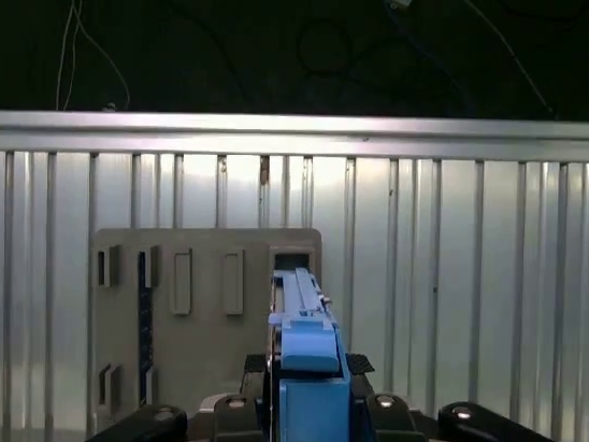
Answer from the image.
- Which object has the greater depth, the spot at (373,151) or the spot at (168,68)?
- The spot at (168,68).
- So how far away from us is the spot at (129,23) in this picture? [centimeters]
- ~117.2 centimetres.
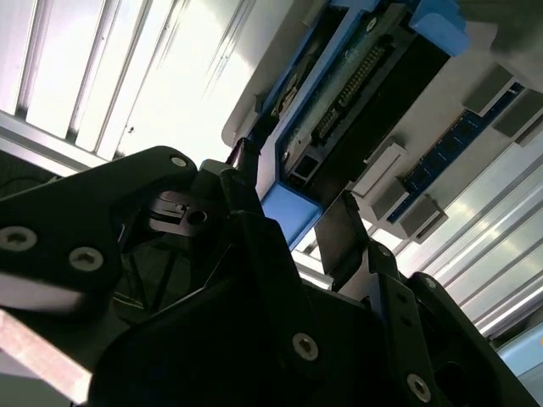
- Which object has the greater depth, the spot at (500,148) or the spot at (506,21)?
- The spot at (500,148).
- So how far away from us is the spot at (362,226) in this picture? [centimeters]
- ~13.2 centimetres.
